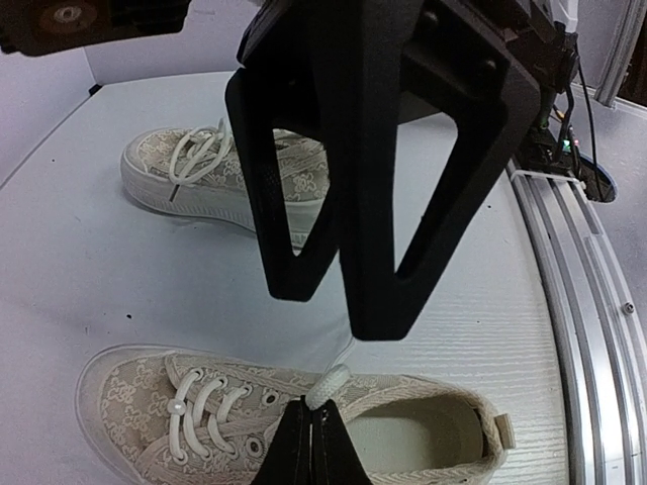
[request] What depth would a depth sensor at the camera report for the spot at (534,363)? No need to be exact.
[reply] 8 in
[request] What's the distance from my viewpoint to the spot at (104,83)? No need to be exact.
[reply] 24 in
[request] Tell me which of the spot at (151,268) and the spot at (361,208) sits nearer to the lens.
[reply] The spot at (361,208)
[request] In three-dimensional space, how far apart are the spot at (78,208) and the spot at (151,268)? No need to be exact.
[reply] 6 in
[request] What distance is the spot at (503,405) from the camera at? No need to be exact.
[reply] 7 in
